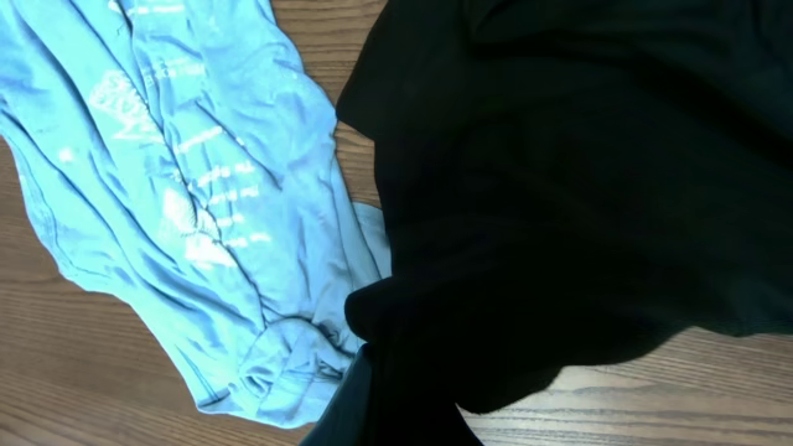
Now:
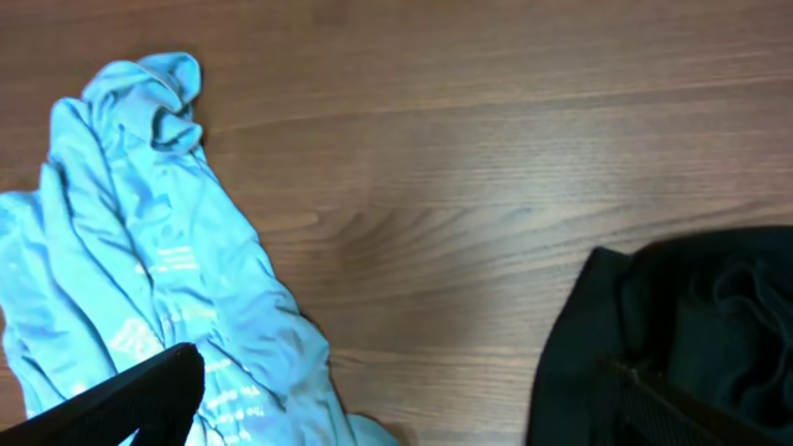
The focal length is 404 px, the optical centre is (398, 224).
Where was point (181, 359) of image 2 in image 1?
on the gripper
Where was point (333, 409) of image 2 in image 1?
[338, 194]
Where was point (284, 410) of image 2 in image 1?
[280, 190]
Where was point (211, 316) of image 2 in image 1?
[200, 74]
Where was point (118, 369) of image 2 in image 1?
[99, 130]
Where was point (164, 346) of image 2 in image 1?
[147, 107]
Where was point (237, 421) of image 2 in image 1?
[230, 202]
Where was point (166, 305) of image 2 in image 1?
[149, 58]
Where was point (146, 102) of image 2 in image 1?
out of view
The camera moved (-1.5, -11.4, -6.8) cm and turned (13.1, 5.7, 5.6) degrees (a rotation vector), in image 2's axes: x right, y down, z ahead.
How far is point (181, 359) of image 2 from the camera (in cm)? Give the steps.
Match in image 1: it moves with the camera, so can't triangulate
Estimated depth ≈ 8.6 cm
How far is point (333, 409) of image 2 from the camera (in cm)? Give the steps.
Match in image 1: (338, 194)
Lens distortion: small
Without the rotation = (338, 194) rotated by (-13.1, -5.7, -5.6) degrees = (297, 295)
Parallax in y = 295 - 409 = -114 px
Pixels from centre = 295 - 224 = 71 px
Depth = (focal length * move down - pixels from centre * move ahead) / parallax = (404 * (-11.4) - 71 * (-6.8)) / (-114) = (-4605.6 - (-482.8)) / (-114) = -4122.8 / (-114) = 36.2 cm
